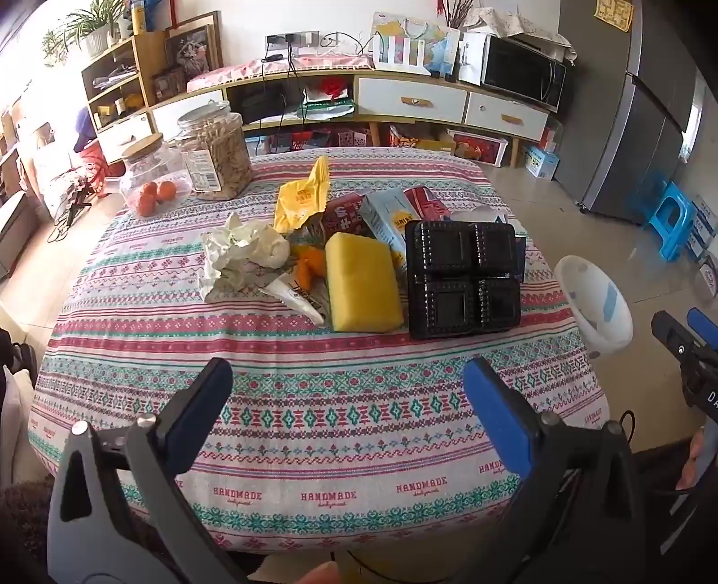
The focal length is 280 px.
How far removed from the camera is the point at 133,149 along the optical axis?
31.6cm

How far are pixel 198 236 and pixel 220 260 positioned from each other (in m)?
0.143

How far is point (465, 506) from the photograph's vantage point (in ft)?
0.483

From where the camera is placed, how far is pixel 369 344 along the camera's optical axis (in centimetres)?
25.2

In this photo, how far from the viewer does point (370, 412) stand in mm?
209

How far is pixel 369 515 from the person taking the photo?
14.7 centimetres

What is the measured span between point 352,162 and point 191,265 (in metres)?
0.327

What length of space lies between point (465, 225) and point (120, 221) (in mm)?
573

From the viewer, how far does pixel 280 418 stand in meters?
0.205

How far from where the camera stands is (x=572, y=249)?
2.709 ft

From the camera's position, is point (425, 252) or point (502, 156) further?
point (502, 156)

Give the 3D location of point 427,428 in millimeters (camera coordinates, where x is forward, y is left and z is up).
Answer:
(197, -66, -119)

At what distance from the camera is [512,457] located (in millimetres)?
63

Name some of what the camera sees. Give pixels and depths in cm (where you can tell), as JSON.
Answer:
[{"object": "crumpled paper wad", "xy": [242, 252], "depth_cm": 25.0}, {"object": "black plastic tray", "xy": [461, 279], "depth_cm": 24.4}, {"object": "glass jar", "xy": [152, 179]}, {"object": "table", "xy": [314, 449], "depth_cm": 18.8}, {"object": "yellow wrapper", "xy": [300, 197], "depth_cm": 29.5}, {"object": "big snack jar", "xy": [215, 148], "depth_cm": 33.2}]

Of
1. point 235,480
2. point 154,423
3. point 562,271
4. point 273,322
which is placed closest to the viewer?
point 154,423

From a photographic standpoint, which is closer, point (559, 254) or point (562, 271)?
point (562, 271)

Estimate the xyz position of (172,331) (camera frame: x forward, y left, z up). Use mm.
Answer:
(250, 187, -51)

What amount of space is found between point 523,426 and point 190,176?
0.485 m
